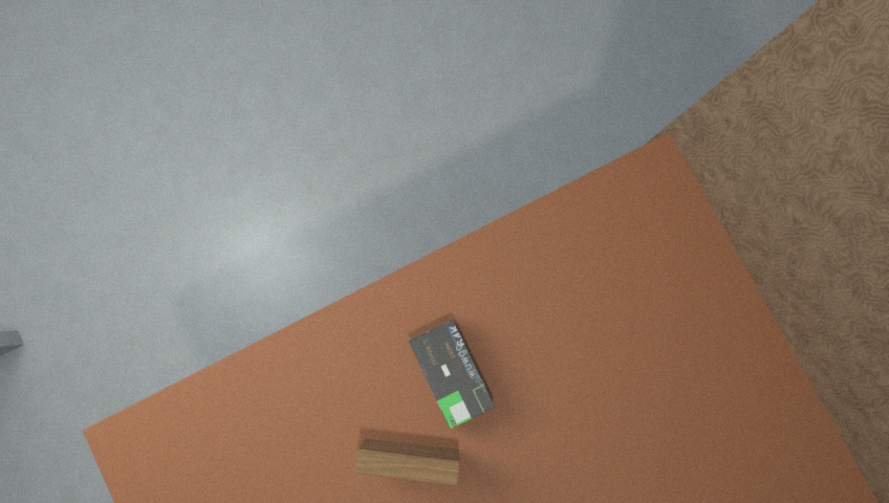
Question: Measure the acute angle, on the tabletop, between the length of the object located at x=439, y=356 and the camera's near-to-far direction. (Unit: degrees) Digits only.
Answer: 27

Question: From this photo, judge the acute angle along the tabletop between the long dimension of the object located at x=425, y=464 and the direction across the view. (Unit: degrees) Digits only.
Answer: 7

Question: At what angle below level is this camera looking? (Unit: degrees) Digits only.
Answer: 84

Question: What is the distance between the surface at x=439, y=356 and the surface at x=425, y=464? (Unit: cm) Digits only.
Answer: 14.7

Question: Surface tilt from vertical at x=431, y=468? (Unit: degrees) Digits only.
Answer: 90

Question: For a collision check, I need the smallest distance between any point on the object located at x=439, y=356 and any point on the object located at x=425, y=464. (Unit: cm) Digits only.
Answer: 3.4

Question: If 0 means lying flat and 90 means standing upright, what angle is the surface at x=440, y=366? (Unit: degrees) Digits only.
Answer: 0

